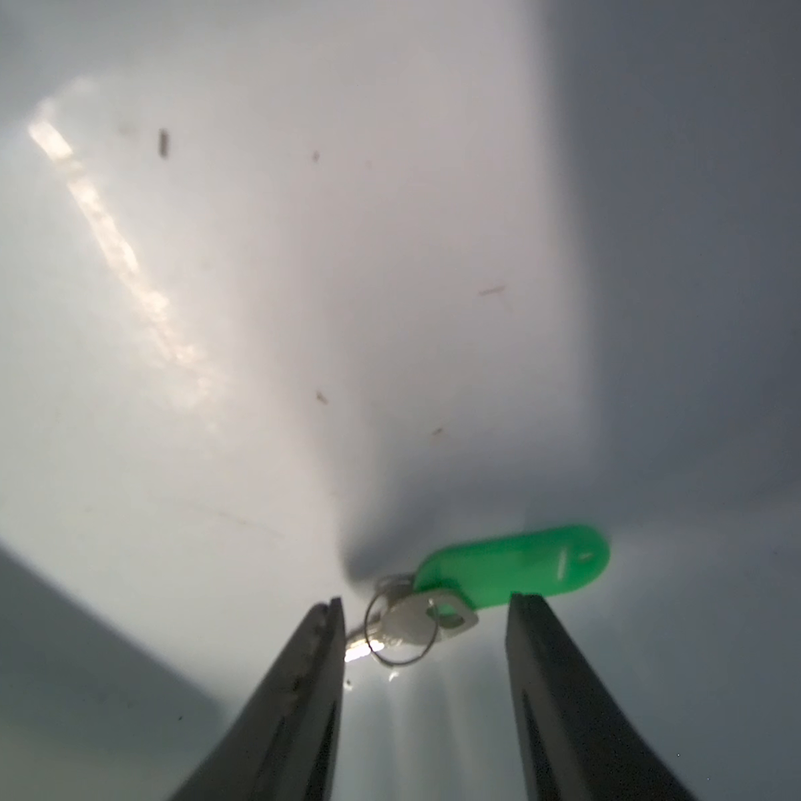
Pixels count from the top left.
is the green tag at (514, 565) left of the jaws
a. Yes
b. No
b
What forward advance puts the fingertips level with the green tag at (514, 565)?
a. 1.6 centimetres
b. 3.2 centimetres
a
How far above or below the gripper's pointing line is the green tag at (514, 565) in the wrist camera image?
0.6 centimetres up
